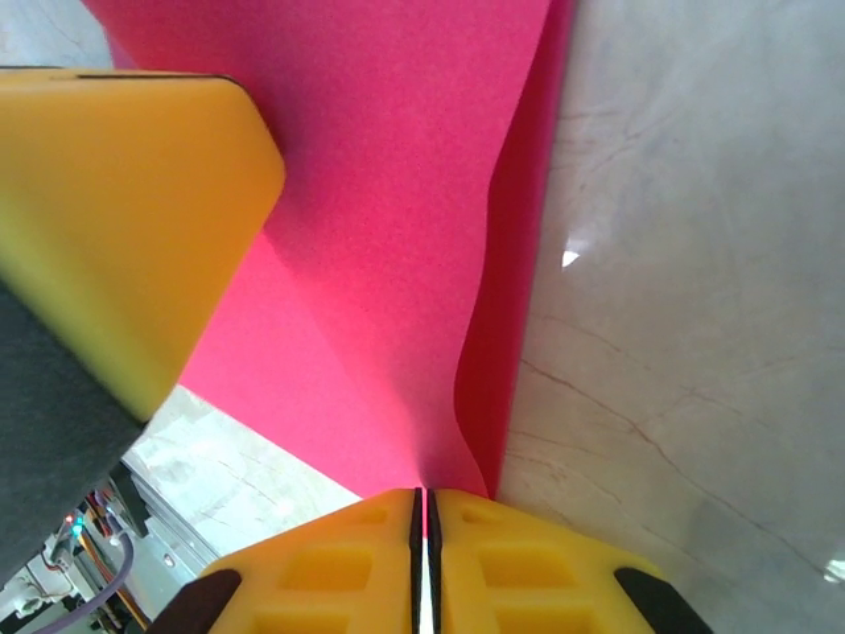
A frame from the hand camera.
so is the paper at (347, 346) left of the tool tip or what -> yes
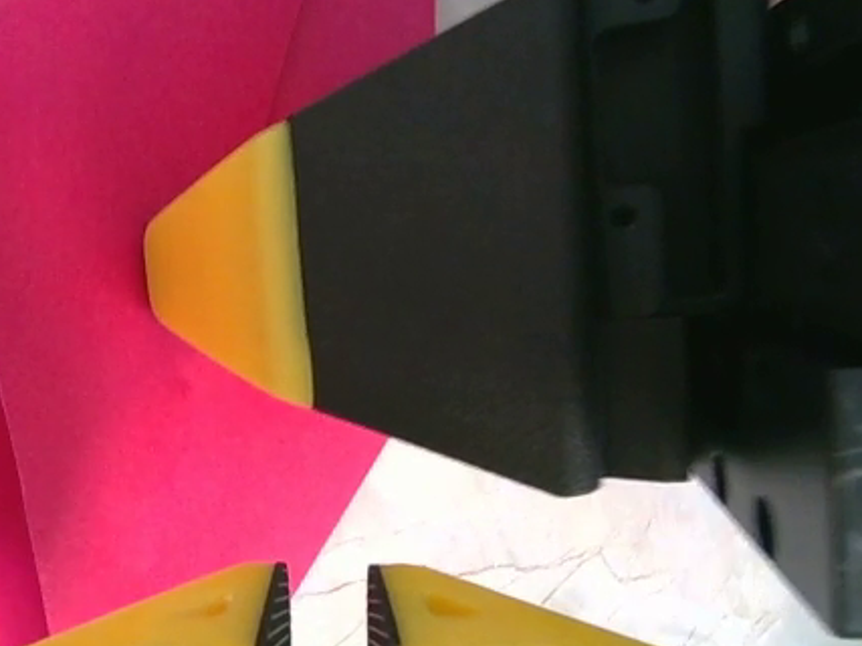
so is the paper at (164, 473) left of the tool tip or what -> yes
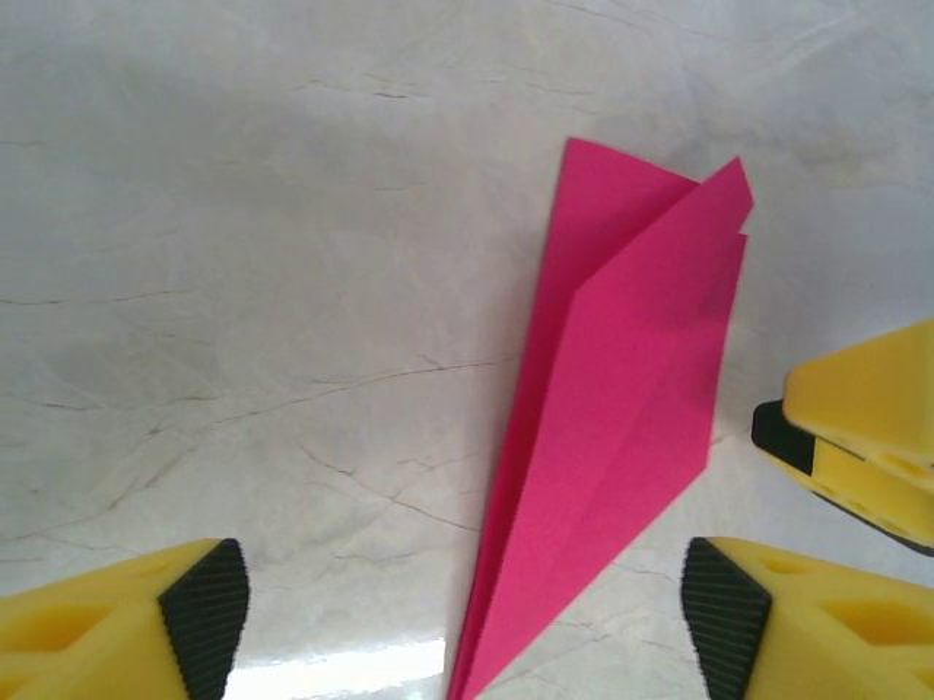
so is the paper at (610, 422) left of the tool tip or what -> no
